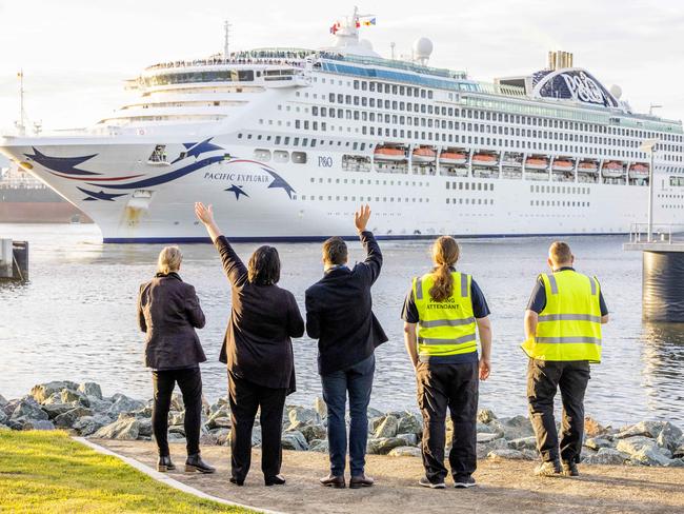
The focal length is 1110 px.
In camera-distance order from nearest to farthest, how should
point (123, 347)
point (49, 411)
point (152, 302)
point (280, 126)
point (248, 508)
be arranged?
point (248, 508) < point (152, 302) < point (49, 411) < point (123, 347) < point (280, 126)

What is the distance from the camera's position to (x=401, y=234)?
69125mm

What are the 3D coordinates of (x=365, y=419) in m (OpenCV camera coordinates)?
(0.17, 1.19, 8.09)

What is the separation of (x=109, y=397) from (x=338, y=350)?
7569 millimetres

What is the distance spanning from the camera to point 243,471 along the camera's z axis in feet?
26.2

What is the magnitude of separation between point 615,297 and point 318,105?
34.8 m

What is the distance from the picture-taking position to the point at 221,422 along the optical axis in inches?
452

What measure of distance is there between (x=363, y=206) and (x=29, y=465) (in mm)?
3095

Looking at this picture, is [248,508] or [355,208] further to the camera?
[355,208]

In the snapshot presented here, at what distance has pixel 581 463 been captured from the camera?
896cm

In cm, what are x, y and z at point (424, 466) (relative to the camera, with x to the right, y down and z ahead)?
(60, 151, 803)

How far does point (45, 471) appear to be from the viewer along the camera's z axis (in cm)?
791

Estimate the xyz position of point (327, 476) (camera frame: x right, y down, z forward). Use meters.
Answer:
(-0.11, 1.63, 8.23)

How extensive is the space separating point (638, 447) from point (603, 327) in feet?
55.5

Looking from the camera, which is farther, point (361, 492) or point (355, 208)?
point (355, 208)

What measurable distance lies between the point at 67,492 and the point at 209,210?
8.14 ft

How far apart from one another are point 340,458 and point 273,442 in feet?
1.64

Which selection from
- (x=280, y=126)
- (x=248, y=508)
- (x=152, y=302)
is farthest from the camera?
(x=280, y=126)

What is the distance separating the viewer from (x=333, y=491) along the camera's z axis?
783 centimetres

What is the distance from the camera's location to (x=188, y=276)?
40312 millimetres

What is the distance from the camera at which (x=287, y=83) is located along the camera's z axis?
62406 millimetres

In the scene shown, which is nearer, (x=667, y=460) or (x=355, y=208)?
(x=667, y=460)

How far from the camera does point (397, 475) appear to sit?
27.6 feet
